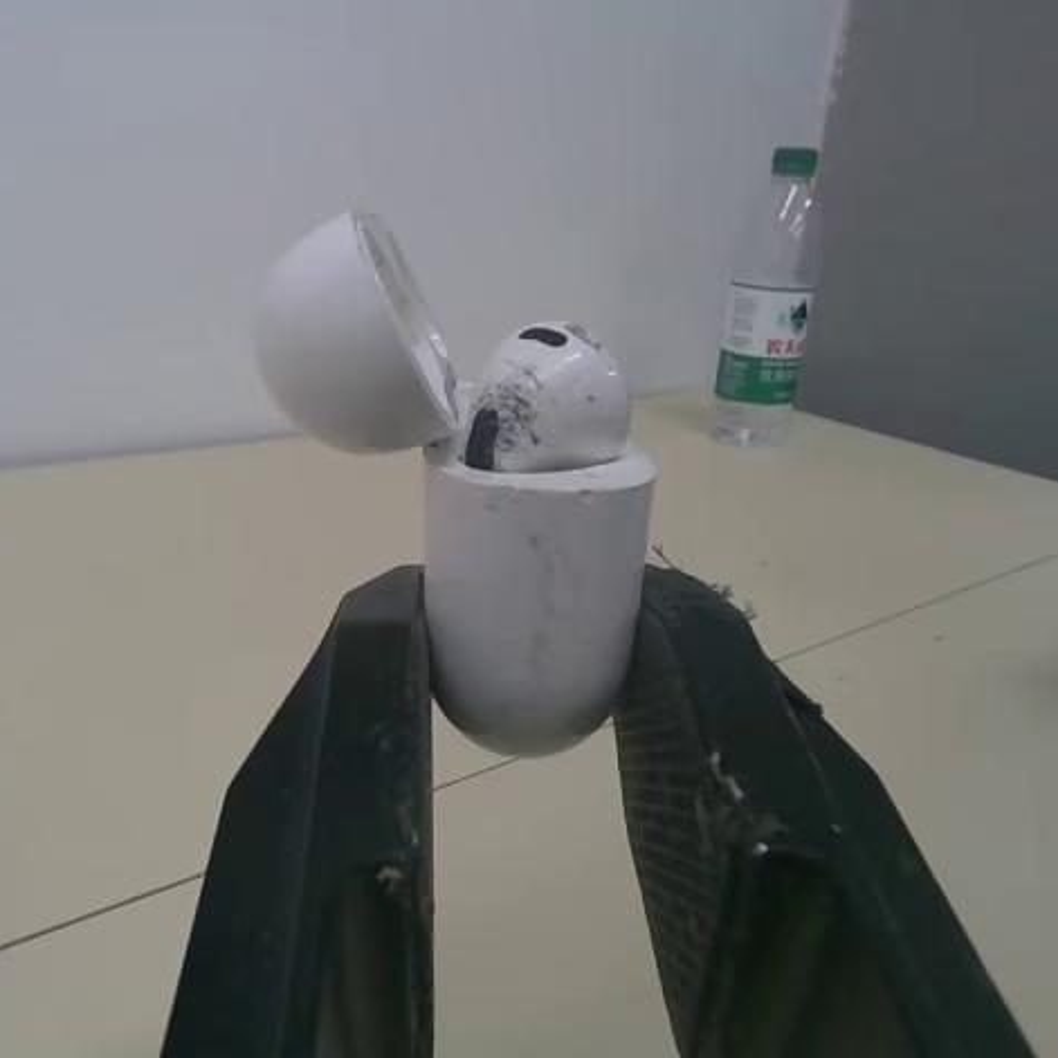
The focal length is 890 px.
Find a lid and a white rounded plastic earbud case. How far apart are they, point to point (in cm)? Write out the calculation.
Lid: at (353, 367), depth ≈ 7.0 cm
White rounded plastic earbud case: at (540, 484), depth ≈ 7.2 cm
Difference across the image ≈ 1.8 cm
Depth difference = 7.2 − 7.0 = 0.2 cm
Distance = √(difference across the image² + depth difference²) = √(1.8² + 0.2²) = 1.8 cm
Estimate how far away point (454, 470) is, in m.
0.075
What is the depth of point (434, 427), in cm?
7.5
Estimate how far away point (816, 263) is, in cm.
66.9
